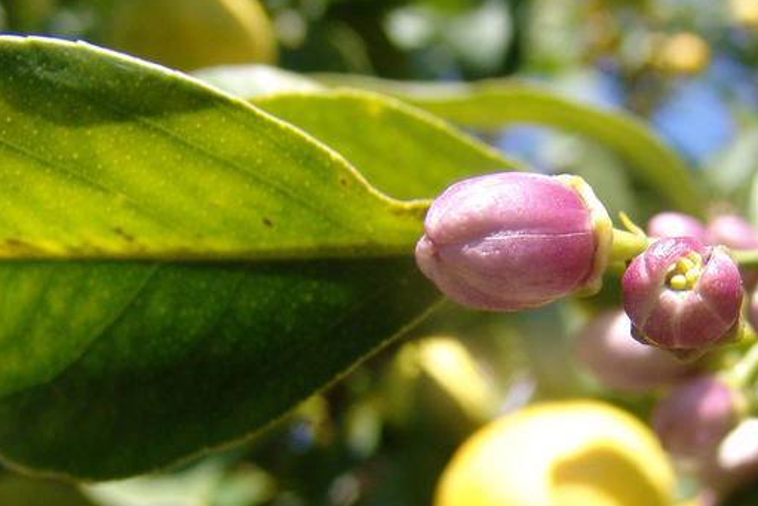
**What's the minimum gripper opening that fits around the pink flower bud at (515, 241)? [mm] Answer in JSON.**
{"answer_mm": 11}

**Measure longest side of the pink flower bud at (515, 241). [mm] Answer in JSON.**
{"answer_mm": 16}

